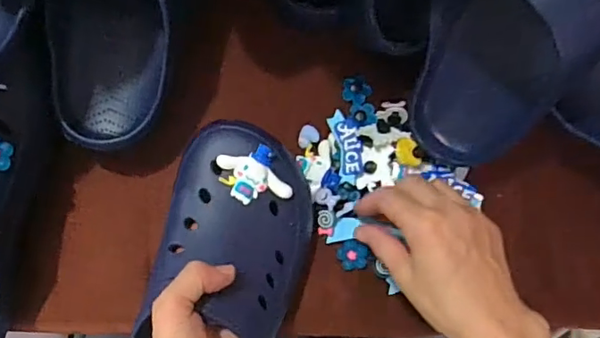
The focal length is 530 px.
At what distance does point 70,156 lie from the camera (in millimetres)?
412

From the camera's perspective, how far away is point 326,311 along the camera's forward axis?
1.445 ft

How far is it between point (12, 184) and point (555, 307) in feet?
1.504

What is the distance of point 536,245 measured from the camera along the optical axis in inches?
19.14

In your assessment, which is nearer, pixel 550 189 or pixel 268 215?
pixel 268 215

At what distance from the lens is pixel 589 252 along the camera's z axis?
19.29 inches

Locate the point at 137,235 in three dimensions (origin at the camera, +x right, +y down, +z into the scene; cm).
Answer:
(-14.3, 5.8, 45.1)

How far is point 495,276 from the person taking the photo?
0.353 metres

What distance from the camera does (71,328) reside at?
1.393ft

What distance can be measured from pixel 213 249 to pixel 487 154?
8.80 inches

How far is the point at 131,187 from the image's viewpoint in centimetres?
44.6

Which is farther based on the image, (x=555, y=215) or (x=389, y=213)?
(x=555, y=215)

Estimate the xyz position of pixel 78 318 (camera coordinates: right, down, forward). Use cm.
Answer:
(-18.7, 12.6, 42.7)

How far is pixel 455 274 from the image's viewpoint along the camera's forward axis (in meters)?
0.343

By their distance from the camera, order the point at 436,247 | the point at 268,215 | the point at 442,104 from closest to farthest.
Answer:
the point at 436,247 → the point at 268,215 → the point at 442,104

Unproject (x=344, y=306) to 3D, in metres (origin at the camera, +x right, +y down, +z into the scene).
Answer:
(0.035, 0.113, 0.442)

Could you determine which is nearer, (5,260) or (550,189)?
(5,260)

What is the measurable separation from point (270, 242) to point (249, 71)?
0.533ft

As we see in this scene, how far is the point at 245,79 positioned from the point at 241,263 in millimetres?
172

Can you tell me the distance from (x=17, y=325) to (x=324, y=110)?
12.10 inches

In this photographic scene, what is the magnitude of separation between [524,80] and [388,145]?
0.351 ft

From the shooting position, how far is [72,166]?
417mm

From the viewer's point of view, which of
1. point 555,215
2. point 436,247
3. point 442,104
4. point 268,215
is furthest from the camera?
point 555,215
